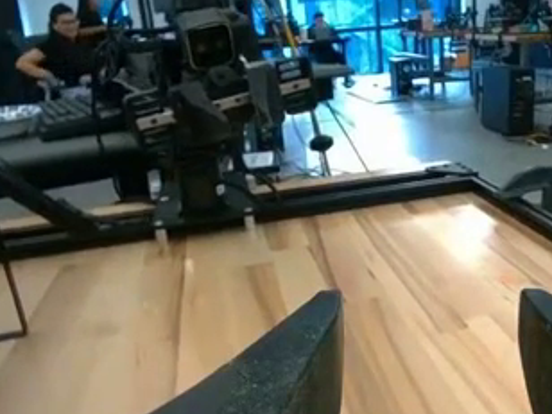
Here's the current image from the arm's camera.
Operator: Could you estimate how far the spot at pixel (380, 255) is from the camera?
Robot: The camera is 619 millimeters from the spot at pixel (380, 255).
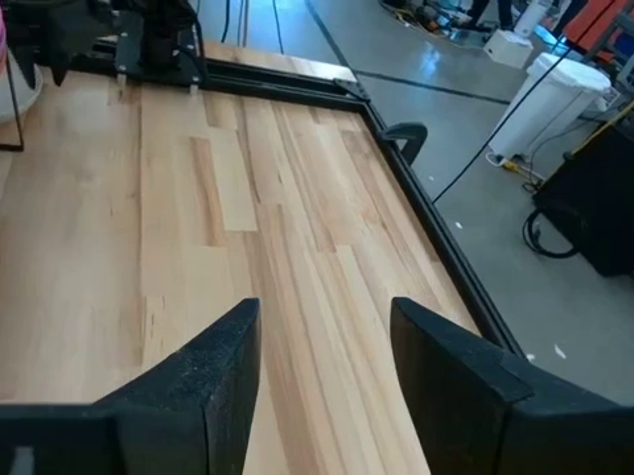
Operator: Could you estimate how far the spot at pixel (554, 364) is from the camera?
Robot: The camera is 1763 millimeters from the spot at pixel (554, 364).
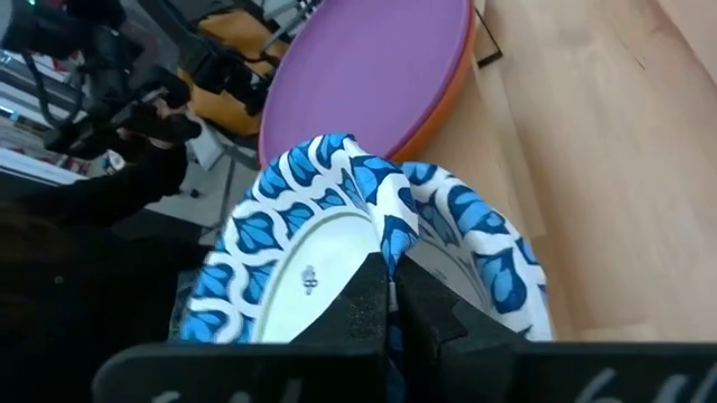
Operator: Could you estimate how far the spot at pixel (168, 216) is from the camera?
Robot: The camera is 2312 millimeters from the spot at pixel (168, 216).
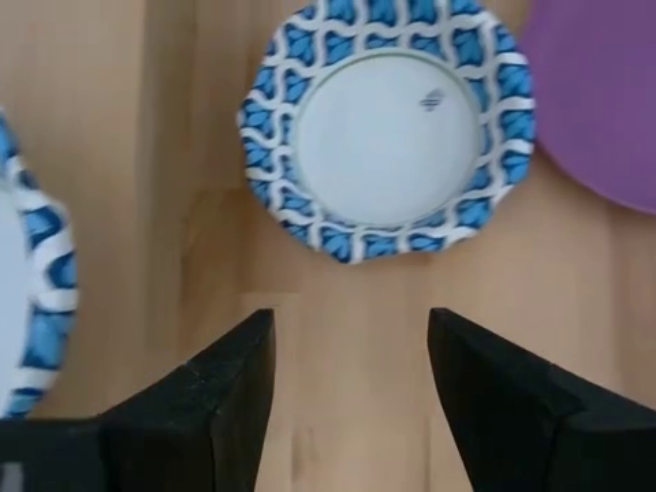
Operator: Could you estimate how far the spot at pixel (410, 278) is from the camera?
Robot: The camera is 305 millimeters from the spot at pixel (410, 278).
